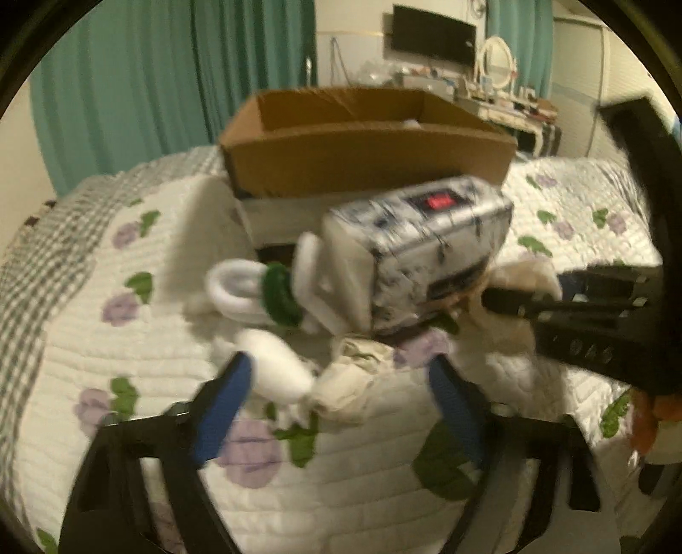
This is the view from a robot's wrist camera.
Prompt: depth of the surface at x=284, y=156
Use cm. A rough figure will do. Digits only.
Response: 14

Prompt: closer to camera: the surface at x=178, y=252 or the surface at x=423, y=265?
Response: surface at x=423, y=265

Prompt: How far away from the viewer does the surface at x=208, y=145 sit? Use cm. A rough figure will do. Digits only.
Response: 42

Prompt: Seen from the camera, which is farther off, the surface at x=495, y=374 or the surface at x=442, y=375?
Response: surface at x=495, y=374

